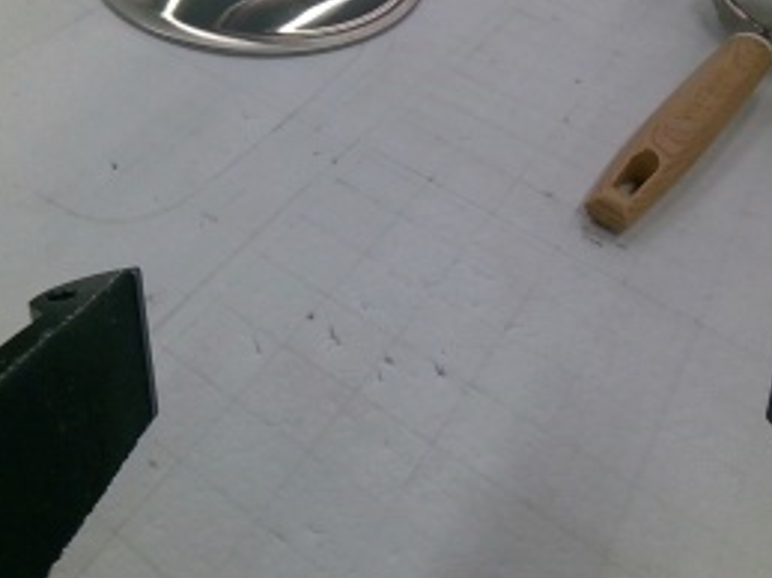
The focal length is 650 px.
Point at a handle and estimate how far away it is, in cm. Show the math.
Pixel: (687, 120)
Edge pixels: (656, 108), (702, 151)
Span in the image = sqrt((702 - 656)**2 + (151 - 108)**2) = 63 px
True span ~ 2.2 cm
Depth = focal length * true span / span in the image = 650 * 2.2 / 63 = 22.7 cm
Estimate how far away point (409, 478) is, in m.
0.157
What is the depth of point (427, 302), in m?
0.190
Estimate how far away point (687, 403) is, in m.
0.179
